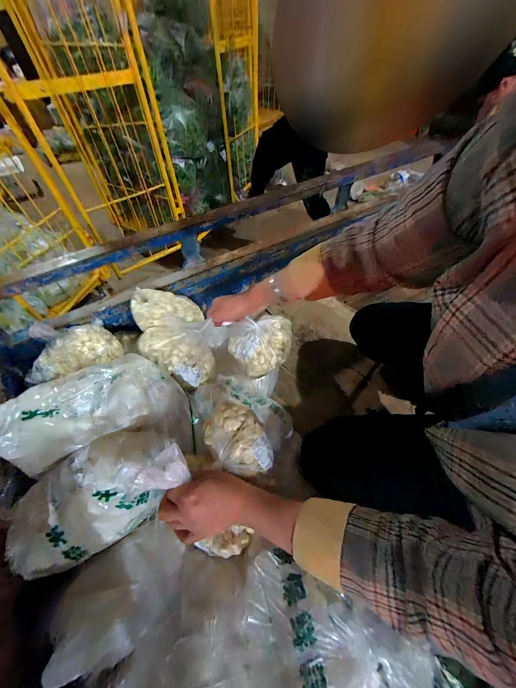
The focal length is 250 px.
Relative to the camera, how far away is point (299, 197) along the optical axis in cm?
64.8

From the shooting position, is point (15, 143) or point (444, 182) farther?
point (15, 143)

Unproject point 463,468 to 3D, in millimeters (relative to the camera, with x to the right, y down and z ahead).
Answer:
(188, 115, 228)

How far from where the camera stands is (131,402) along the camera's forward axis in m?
0.42

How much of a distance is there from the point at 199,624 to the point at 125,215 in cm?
213.8

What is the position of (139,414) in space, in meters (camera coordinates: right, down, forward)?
(-0.204, 0.122, 0.429)

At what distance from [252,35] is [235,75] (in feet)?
0.86

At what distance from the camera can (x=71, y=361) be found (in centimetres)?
53.4

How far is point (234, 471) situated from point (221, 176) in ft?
6.17

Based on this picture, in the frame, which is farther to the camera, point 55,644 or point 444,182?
point 55,644

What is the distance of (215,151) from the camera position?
154.2 cm

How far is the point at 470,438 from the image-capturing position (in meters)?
0.23

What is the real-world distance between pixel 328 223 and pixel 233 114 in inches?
52.61

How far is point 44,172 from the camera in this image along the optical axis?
108.6 cm

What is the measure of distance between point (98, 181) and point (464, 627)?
224.1 cm

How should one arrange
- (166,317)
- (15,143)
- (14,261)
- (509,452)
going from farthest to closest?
1. (14,261)
2. (15,143)
3. (166,317)
4. (509,452)

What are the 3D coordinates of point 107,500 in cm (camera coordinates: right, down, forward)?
(-21.2, 22.0, 35.0)

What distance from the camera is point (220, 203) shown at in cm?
181.4

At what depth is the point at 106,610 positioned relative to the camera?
1.095ft

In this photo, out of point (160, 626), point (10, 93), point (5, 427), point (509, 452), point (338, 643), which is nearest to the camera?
point (509, 452)

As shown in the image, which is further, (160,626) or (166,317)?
(166,317)

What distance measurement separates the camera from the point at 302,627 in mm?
293

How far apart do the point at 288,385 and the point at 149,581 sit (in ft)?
1.66
